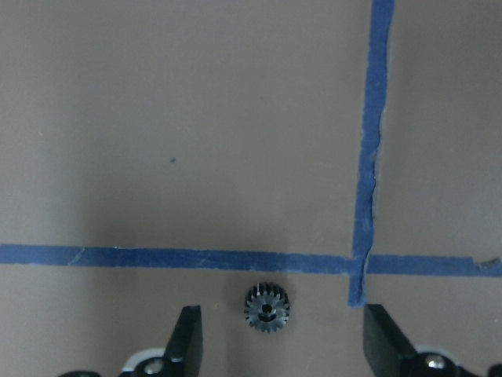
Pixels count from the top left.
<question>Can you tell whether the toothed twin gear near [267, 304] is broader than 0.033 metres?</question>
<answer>No</answer>
